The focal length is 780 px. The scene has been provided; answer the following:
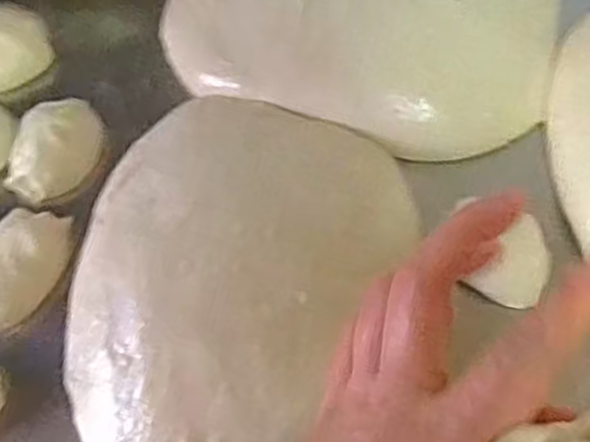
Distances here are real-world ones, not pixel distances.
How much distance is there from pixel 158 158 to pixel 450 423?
0.391 meters

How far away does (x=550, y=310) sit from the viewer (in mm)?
567

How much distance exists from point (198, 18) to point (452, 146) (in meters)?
0.234

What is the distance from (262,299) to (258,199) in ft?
0.228

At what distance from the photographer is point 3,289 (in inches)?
22.32

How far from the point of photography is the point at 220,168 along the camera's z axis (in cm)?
54.8

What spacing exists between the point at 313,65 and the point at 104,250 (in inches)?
8.20

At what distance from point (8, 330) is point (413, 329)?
1.351ft

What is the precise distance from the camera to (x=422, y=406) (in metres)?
0.235

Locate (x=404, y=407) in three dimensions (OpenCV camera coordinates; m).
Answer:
(0.033, 0.057, 0.239)

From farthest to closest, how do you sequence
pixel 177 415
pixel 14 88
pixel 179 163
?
pixel 14 88 > pixel 179 163 > pixel 177 415

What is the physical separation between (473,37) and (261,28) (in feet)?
0.550

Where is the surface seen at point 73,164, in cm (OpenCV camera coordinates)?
(-17.4, -4.4, 61.6)

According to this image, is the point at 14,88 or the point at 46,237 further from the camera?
the point at 14,88

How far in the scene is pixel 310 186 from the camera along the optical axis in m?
0.556

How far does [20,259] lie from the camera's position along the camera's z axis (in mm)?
570

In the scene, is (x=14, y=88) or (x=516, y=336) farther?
(x=14, y=88)

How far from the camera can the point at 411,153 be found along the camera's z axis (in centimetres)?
59.0

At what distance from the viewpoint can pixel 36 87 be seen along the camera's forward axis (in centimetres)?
66.9

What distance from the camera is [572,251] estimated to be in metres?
0.567

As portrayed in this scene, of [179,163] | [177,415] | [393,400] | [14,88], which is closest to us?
[393,400]

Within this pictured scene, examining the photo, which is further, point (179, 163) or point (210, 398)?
point (179, 163)

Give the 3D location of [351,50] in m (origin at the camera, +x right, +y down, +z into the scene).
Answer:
(0.044, -0.132, 0.594)
